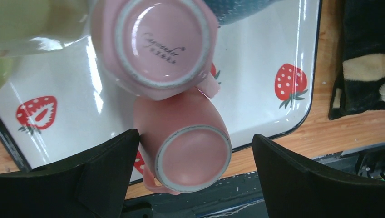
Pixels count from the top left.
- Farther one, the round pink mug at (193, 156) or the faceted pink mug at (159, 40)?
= round pink mug
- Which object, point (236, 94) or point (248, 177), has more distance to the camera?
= point (248, 177)
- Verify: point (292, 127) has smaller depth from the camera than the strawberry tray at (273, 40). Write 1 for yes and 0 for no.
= 0
